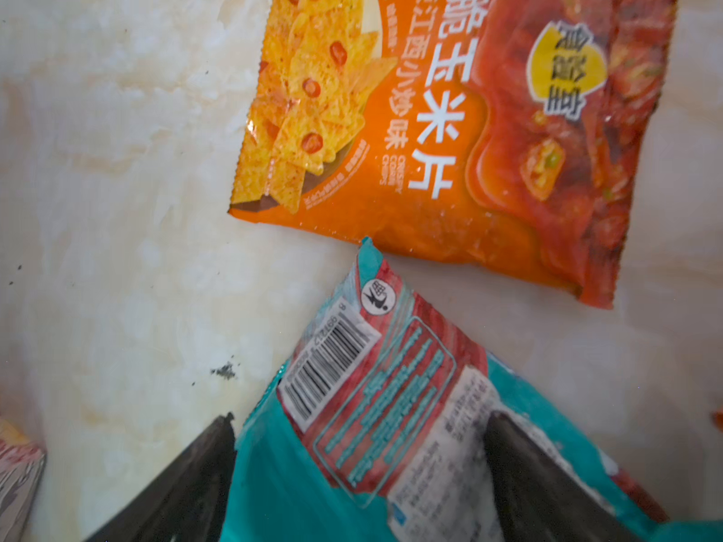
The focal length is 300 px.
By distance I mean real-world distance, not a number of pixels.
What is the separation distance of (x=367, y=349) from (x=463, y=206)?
0.184ft

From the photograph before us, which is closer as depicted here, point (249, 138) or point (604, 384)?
point (604, 384)

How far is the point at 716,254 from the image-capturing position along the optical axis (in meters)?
0.101

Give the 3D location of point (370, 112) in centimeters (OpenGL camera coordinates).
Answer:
(0.3, 5.9, -11.8)

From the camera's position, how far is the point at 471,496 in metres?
0.084

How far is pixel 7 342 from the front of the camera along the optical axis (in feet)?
0.598

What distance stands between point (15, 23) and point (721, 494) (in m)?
0.449

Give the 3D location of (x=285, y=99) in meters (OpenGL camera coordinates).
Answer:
(-0.034, 0.072, -0.131)

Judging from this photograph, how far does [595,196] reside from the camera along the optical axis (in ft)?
0.311

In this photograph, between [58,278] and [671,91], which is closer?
[671,91]

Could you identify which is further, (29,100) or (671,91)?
(29,100)

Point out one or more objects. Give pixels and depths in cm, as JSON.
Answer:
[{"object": "teal packet", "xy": [405, 385], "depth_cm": 8.8}, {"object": "orange packet", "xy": [429, 141], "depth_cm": 10.9}]

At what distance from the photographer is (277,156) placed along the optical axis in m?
0.134

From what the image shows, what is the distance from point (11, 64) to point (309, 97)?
25.4 centimetres

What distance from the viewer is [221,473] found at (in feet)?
0.291

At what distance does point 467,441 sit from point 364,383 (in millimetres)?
32

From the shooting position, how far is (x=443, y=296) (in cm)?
12.1

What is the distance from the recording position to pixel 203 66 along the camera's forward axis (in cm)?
16.3
